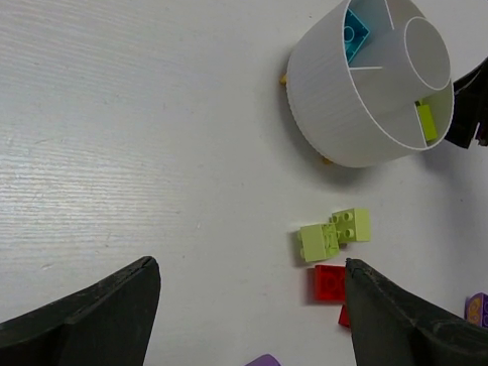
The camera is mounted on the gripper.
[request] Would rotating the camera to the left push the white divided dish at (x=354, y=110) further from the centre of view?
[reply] yes
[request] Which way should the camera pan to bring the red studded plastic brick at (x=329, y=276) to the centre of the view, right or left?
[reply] right
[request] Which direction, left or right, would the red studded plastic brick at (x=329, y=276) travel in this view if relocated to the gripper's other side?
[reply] left
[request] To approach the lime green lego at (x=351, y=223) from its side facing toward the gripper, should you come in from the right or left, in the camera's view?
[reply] left
